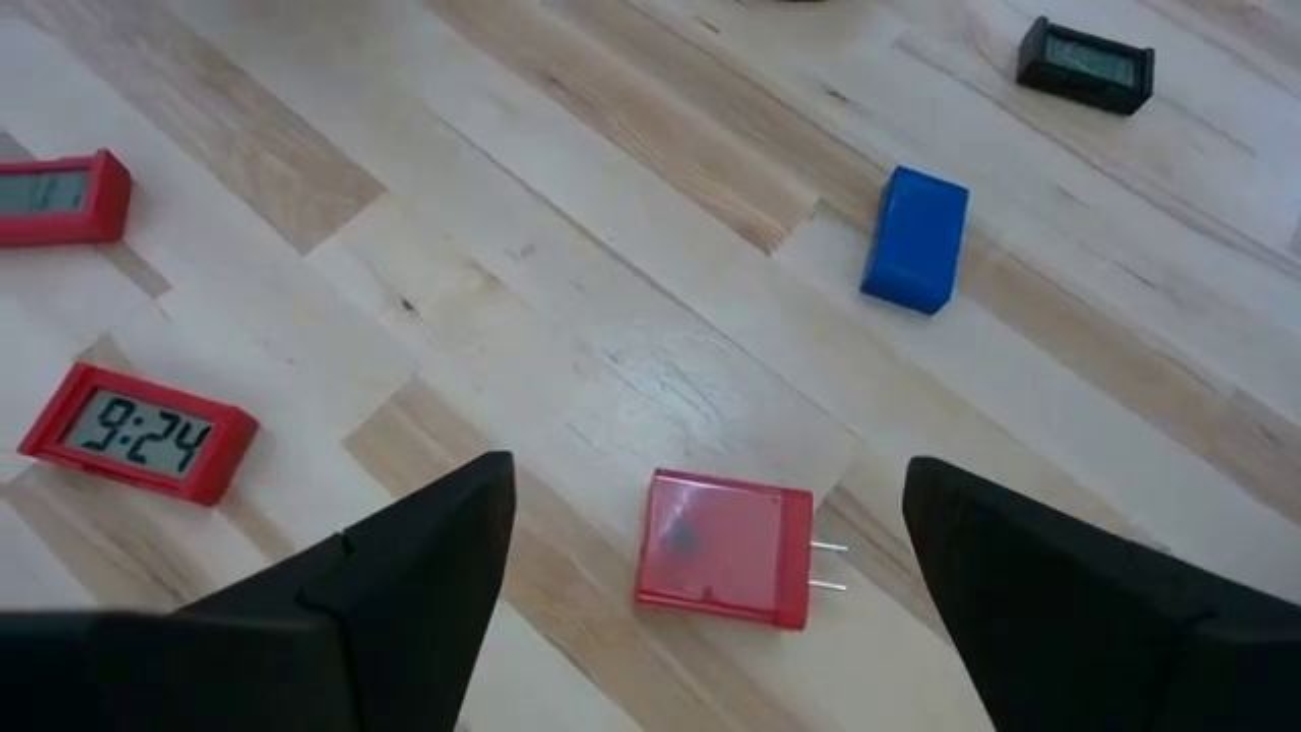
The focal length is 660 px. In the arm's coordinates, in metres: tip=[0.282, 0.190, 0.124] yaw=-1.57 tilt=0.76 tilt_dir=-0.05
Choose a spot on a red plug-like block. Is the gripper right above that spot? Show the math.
Red plug-like block: at (728, 527)
Spot straight below the gripper: (668, 563)
Error right in the picture ≈ 0.021 m
Error up in the picture ≈ 0.012 m
Picture right, in the arm's axes = (cos(yaw), sin(yaw)) = (cos(-1.57), sin(-1.57)) = (0.001, -1.000)
Picture up, in the arm's axes = (-sin(yaw), cos(yaw)) = (1.000, 0.001)
Move = error right × picture right + error up × picture up = 0.021 × (0.001, -1.000) + 0.012 × (1.000, 0.001) = (0.012, -0.021) m
Target = tip + move = (0.282, 0.190) + (0.012, -0.021) = (0.294, 0.169) m
Length of the move = √(0.012² + (-0.021)²) = 0.024 m
Lined up (within 0.02 m)? 0.024 ≥ 0.02, so no
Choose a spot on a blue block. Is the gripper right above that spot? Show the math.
Blue block: at (909, 273)
Spot straight below the gripper: (668, 563)
Error right in the picture ≈ 0.104 m
Error up in the picture ≈ 0.120 m
Picture right, in the arm's axes = (cos(yaw), sin(yaw)) = (cos(-1.57), sin(-1.57)) = (0.001, -1.000)
Picture up, in the arm's axes = (-sin(yaw), cos(yaw)) = (1.000, 0.001)
Move = error right × picture right + error up × picture up = 0.104 × (0.001, -1.000) + 0.120 × (1.000, 0.001) = (0.120, -0.104) m
Target = tip + move = (0.282, 0.190) + (0.120, -0.104) = (0.402, 0.086) m
Length of the move = √(0.120² + (-0.104)²) = 0.159 m
Lined up (within 0.02 m)? 0.159 ≥ 0.02, so no
